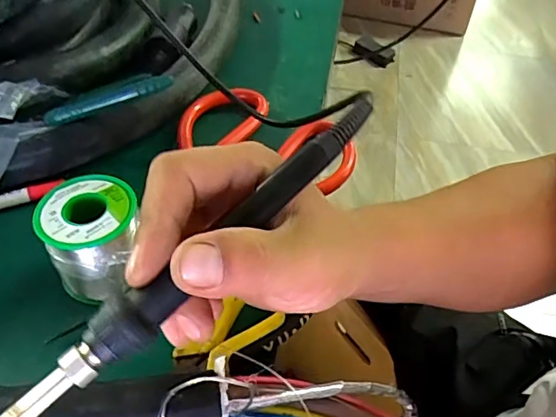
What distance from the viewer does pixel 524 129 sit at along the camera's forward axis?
6.104 feet

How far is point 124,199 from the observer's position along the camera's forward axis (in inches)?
11.29

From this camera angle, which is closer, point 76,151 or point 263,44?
point 76,151

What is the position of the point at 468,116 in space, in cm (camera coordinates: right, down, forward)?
(69.4, -33.4, 185.0)

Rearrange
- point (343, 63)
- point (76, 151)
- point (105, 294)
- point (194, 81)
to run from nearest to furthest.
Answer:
1. point (105, 294)
2. point (76, 151)
3. point (194, 81)
4. point (343, 63)

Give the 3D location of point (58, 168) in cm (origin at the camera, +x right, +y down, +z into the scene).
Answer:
(-15.7, -2.9, 36.3)

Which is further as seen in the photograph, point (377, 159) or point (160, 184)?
point (377, 159)

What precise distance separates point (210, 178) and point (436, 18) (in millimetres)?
2124

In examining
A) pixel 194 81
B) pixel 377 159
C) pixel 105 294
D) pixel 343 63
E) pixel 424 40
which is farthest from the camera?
pixel 424 40

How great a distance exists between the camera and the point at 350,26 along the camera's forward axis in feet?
6.699

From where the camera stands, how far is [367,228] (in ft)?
0.814

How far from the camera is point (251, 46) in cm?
49.8

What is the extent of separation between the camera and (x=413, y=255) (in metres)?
0.271

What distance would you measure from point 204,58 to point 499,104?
1.773 m

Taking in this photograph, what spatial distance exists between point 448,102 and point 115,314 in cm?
188.4

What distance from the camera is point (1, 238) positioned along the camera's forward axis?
12.92 inches

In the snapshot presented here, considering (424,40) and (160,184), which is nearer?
(160,184)

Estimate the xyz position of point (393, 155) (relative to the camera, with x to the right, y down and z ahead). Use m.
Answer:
(0.377, -0.173, 1.654)

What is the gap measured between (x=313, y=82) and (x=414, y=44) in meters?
1.644

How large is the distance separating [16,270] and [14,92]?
11.5 centimetres

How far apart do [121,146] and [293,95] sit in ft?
0.544

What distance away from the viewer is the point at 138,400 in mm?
225

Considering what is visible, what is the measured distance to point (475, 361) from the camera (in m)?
0.532
